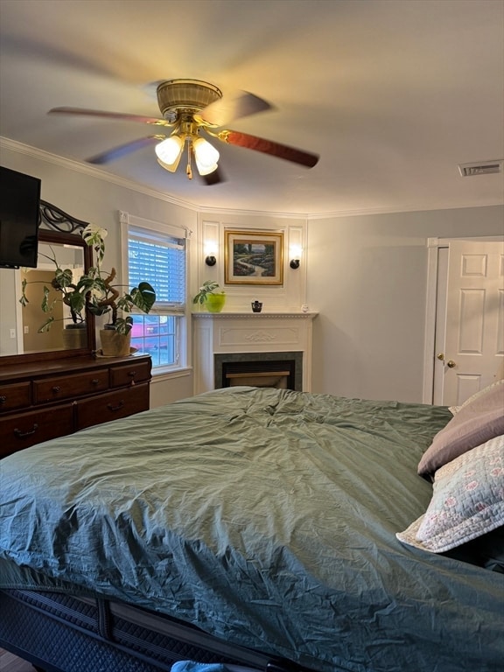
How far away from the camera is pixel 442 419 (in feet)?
7.29

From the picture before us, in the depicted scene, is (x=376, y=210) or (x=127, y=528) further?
(x=376, y=210)

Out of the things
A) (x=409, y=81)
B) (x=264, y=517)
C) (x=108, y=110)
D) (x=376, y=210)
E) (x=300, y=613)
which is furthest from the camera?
(x=376, y=210)

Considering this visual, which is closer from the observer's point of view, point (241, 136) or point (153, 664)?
point (153, 664)

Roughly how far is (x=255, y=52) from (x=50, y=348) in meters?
2.48

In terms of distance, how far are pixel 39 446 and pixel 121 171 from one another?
263 centimetres

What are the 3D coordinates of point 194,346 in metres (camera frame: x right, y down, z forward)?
(-0.65, 0.12, 4.93)

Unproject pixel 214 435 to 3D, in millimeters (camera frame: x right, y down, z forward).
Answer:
(-167, 447, 1960)

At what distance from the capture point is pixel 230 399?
260 cm

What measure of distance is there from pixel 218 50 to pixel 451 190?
290 cm

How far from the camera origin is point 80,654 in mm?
1432

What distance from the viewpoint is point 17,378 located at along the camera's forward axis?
8.33ft

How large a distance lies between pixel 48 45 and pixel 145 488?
1.85 metres

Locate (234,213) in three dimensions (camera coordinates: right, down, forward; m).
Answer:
(-0.21, -1.41, 5.01)

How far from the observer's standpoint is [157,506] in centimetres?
128

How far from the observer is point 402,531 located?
3.73 feet

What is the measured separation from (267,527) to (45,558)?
0.72 m

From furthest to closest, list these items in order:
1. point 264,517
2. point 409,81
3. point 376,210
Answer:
point 376,210
point 409,81
point 264,517

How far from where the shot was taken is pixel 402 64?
1944mm

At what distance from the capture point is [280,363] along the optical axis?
511cm

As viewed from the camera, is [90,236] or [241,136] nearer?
[241,136]

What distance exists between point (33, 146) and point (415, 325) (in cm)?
394

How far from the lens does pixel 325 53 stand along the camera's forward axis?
186 cm
